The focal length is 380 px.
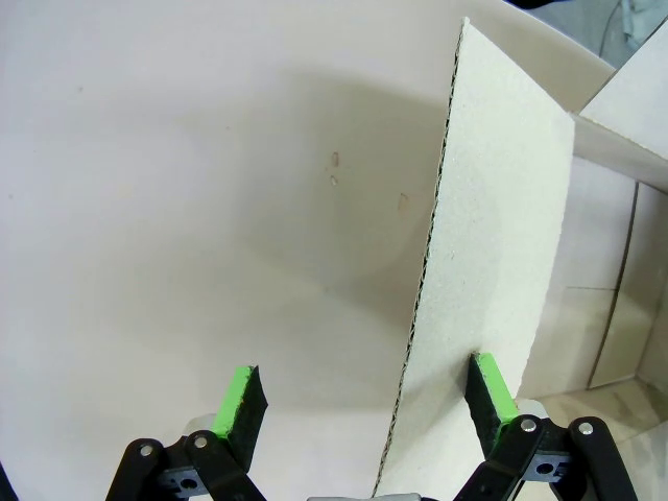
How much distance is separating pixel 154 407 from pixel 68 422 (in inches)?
3.81

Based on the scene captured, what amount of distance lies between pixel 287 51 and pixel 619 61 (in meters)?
1.87

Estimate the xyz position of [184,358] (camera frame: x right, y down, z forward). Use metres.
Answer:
(-0.113, 0.077, 0.264)

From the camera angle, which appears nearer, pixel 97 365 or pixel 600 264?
pixel 97 365

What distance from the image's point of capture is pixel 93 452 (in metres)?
0.27

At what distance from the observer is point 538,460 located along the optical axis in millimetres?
84

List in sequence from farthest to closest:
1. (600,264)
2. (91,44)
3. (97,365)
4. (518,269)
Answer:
(600,264) → (97,365) → (91,44) → (518,269)

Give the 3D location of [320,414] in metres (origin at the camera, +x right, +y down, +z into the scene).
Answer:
(-0.011, 0.131, 0.296)

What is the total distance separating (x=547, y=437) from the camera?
0.09m

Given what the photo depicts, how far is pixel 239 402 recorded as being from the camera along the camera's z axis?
0.365ft

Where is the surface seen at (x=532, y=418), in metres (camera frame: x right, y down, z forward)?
(0.056, 0.046, 0.090)

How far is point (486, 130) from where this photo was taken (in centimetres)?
11.4

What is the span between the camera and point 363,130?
9.91 inches

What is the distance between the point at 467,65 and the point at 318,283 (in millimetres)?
192

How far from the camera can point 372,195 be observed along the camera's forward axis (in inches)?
10.35

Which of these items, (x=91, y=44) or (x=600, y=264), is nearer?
(x=91, y=44)

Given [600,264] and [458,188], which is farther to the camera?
[600,264]

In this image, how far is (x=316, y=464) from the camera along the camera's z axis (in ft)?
1.01

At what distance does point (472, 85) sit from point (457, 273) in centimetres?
6.2

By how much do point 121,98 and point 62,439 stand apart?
304 mm

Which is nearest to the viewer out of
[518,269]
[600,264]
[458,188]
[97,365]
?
[458,188]

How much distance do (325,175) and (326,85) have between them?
0.06 m

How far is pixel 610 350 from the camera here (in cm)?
35.2
